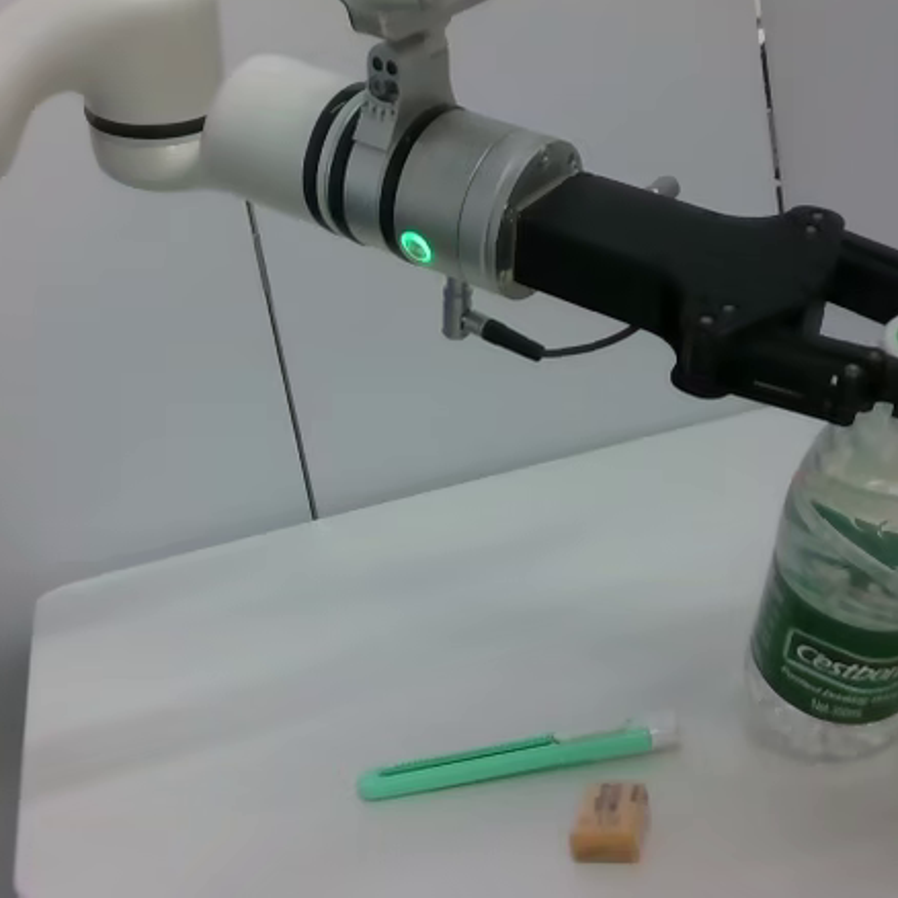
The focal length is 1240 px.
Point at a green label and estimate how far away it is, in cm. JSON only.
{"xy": [843, 673], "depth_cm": 43.2}
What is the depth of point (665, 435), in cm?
96.0
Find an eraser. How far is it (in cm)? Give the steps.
Position in the image: (609, 825)
Edge pixels: (575, 823), (646, 823)
Apparent size = 646 - 575 = 71 px
Physical size ≈ 2.4 cm
Distance from the camera = focal length * physical size / apparent size = 1240 * 2.4 / 71 = 41.9 cm
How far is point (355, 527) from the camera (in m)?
0.855
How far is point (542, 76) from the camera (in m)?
0.890
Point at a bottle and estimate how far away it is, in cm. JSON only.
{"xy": [878, 527], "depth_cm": 40.3}
